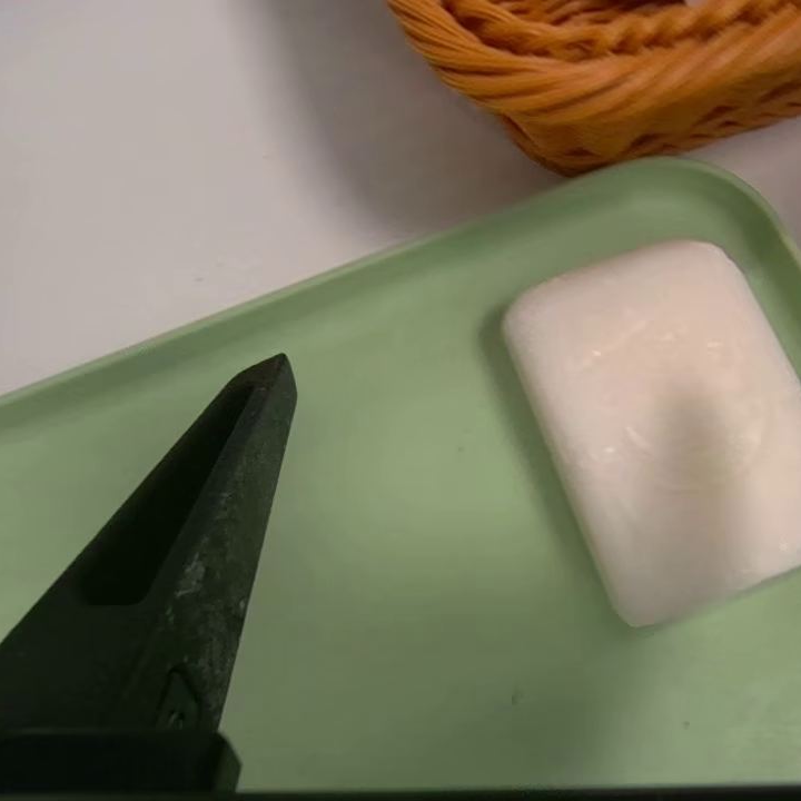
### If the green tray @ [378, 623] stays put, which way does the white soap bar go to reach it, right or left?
left

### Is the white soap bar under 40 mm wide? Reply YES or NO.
NO

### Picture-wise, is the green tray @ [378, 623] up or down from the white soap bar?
down

